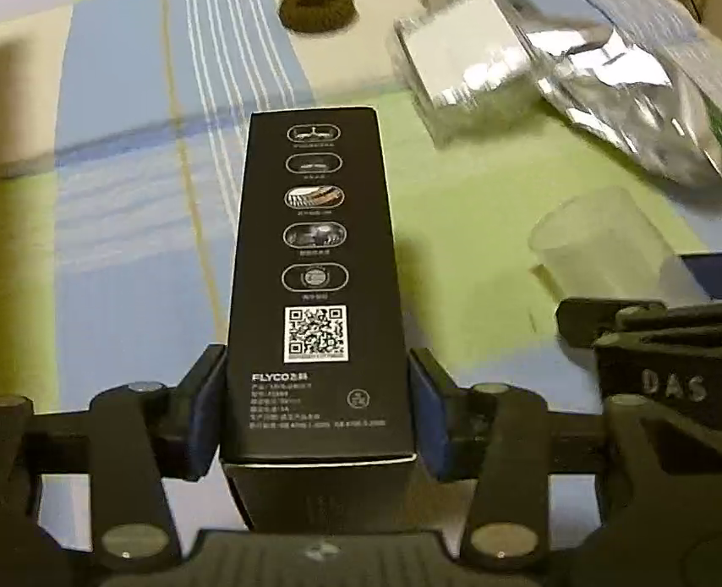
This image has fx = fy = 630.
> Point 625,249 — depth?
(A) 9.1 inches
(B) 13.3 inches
(A) 9.1 inches
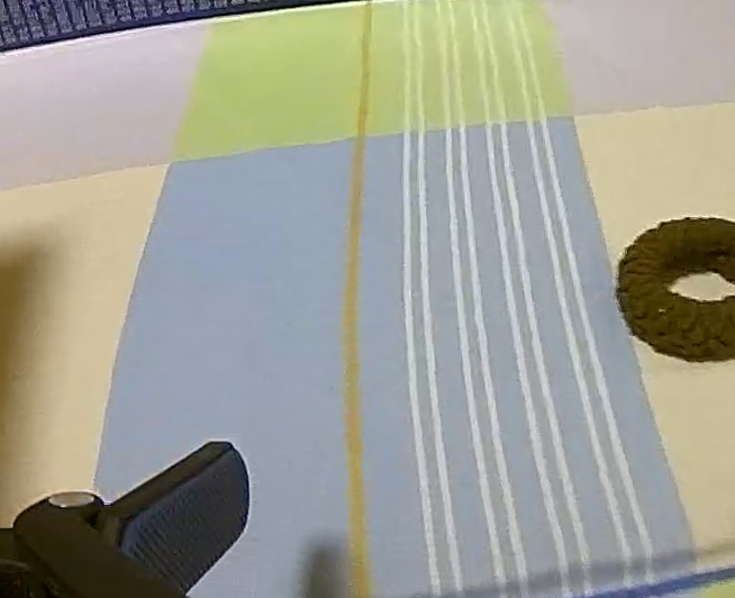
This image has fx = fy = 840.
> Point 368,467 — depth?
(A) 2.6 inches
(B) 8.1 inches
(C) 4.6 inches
(B) 8.1 inches
